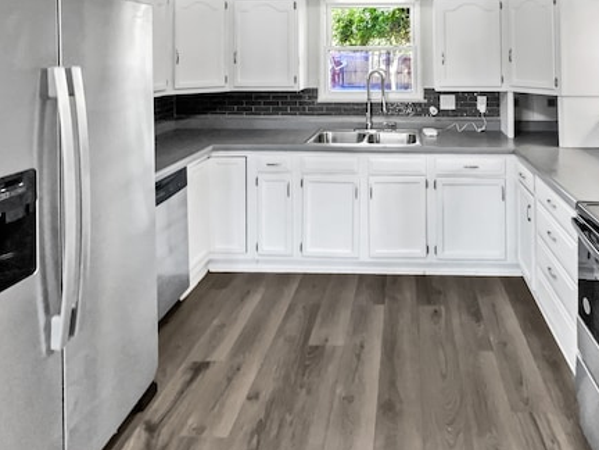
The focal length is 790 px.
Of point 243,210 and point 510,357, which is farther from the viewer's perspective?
point 243,210

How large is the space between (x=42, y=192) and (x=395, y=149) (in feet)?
11.2

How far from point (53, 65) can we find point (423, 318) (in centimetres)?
278

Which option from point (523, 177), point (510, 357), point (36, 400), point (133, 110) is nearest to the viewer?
point (36, 400)

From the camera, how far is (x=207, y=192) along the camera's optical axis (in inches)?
209

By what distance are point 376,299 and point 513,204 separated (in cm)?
114

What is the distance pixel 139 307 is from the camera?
2944mm

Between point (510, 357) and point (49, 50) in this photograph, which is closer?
point (49, 50)

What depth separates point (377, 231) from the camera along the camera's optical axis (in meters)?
5.34

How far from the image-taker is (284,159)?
5.34 meters

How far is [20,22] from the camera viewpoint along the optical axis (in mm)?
2006

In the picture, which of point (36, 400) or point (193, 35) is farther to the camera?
point (193, 35)

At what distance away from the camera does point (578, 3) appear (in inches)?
194

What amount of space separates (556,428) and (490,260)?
2.37 meters

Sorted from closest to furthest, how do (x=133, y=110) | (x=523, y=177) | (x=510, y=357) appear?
(x=133, y=110) → (x=510, y=357) → (x=523, y=177)

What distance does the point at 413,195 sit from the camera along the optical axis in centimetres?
528

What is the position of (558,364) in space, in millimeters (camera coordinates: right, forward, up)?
(1189, 3641, -641)

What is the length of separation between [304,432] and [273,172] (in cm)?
266

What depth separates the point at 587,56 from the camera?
4937mm

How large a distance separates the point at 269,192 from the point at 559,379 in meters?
2.52

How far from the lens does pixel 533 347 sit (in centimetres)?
389

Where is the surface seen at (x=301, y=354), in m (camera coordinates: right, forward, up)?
(0.01, 3.83, -0.63)

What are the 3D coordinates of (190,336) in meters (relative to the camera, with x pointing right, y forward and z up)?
(-0.57, 4.12, -0.58)
